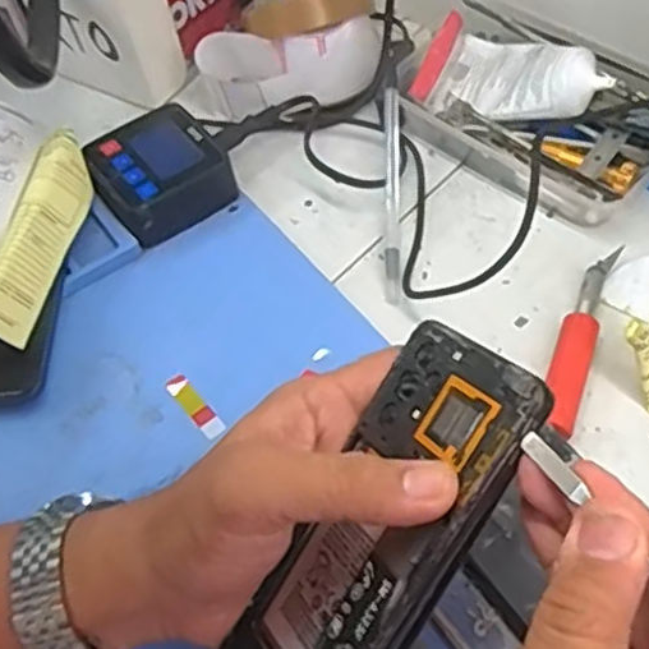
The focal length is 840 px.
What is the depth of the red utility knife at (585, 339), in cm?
42.9
